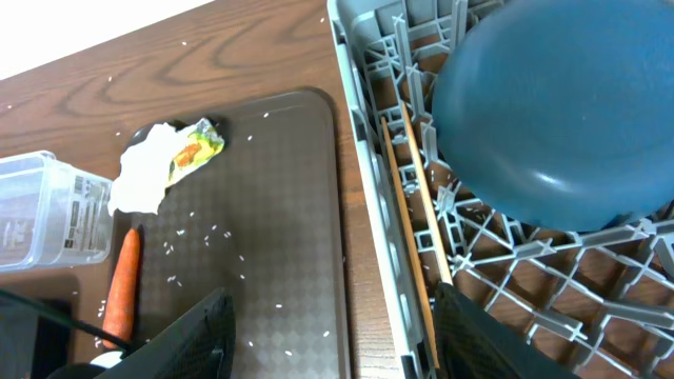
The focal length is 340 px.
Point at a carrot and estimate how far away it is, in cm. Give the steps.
Pixel: (118, 321)
Edge pixels: (116, 335), (133, 228)
Apparent size = √((133 - 116)² + (335 - 228)²) = 108 px
Real size ≈ 12.3 cm
Distance = focal length × real size / apparent size = 340 × 12.3 / 108 = 38.7 cm
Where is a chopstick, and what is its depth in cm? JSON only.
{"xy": [417, 274], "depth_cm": 30.9}
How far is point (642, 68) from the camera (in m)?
0.224
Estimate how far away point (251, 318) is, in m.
0.365
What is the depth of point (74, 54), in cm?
56.8
